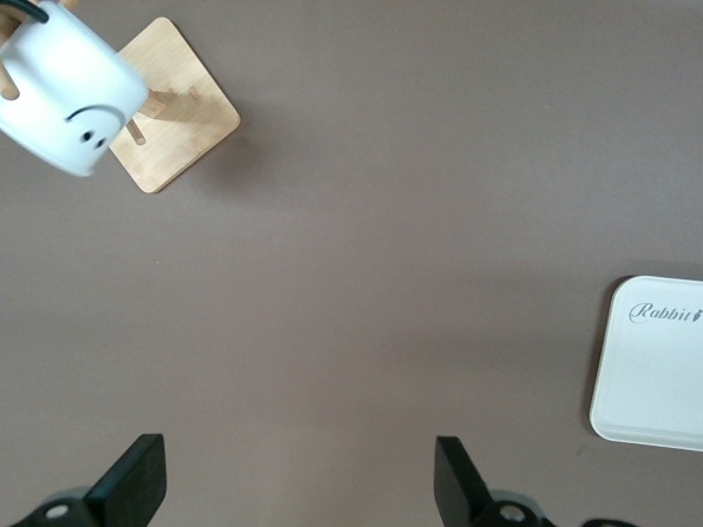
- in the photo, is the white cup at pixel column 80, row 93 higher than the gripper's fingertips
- Yes.
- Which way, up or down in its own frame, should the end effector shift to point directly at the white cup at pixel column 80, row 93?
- Up.
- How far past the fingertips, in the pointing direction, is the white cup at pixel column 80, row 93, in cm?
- 16.7 centimeters.
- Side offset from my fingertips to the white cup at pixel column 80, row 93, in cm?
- Left 16.3 centimeters.
